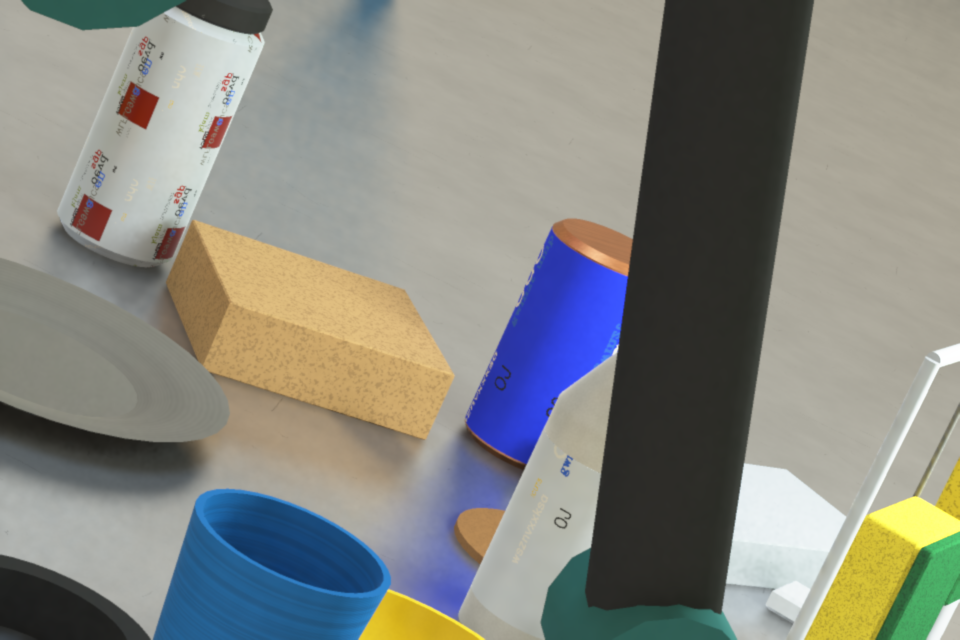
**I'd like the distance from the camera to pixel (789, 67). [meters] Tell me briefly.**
Around 1.03 meters.

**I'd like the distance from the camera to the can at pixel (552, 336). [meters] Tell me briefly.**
Around 1.74 meters.

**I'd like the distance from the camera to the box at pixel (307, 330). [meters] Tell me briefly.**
Around 1.70 meters.

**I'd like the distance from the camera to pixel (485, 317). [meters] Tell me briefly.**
Around 1.99 meters.

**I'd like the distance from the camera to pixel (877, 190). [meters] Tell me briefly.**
Around 2.83 meters.

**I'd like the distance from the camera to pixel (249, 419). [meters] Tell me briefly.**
Around 1.66 meters.

